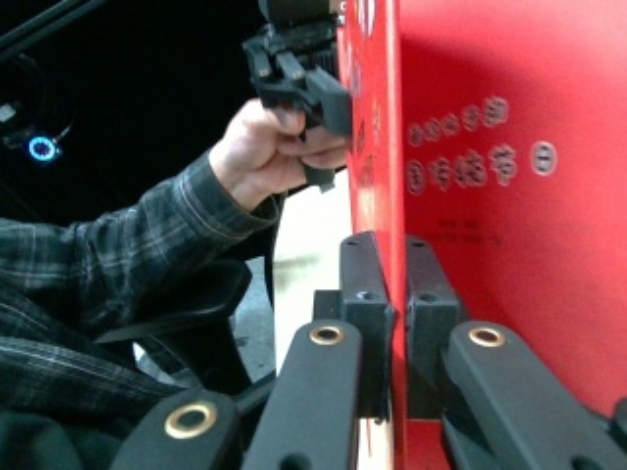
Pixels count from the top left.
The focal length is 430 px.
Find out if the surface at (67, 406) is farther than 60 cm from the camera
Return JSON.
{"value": false}
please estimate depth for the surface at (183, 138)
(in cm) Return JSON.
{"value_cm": 114.9}
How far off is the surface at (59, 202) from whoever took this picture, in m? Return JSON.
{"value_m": 1.125}
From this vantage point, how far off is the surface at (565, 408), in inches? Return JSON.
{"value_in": 2.0}
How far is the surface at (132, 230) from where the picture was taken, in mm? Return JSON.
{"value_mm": 427}
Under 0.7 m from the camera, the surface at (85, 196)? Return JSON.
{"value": false}
